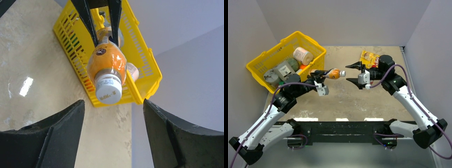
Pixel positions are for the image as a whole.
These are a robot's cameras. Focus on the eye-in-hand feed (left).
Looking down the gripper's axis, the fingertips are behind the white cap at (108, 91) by 1.4 centimetres.
